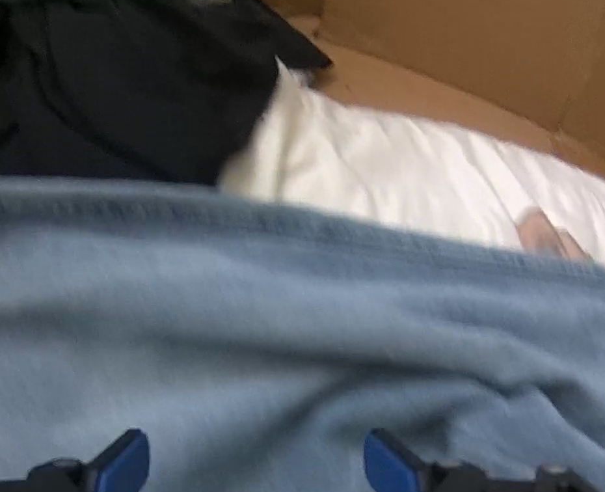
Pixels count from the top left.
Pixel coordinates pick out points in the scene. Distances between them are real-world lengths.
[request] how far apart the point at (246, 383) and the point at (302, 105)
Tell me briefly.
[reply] Estimated: 24.4 cm.
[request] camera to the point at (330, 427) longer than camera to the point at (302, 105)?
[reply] No
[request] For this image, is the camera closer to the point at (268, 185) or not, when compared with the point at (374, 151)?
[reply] Yes
